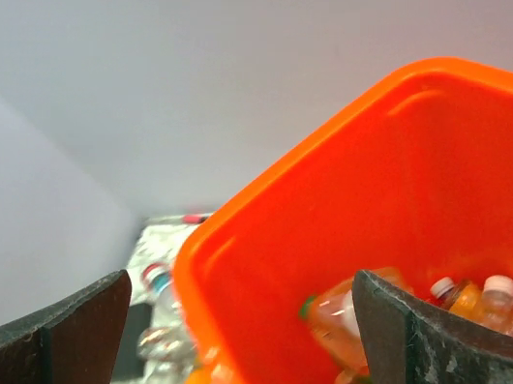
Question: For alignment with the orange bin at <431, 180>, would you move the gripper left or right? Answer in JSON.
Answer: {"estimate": "right"}

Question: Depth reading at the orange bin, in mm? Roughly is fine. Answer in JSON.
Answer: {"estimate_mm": 387}

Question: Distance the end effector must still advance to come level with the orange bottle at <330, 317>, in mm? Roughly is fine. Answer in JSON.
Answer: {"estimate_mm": 92}

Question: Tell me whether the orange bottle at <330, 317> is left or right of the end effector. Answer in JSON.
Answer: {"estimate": "right"}

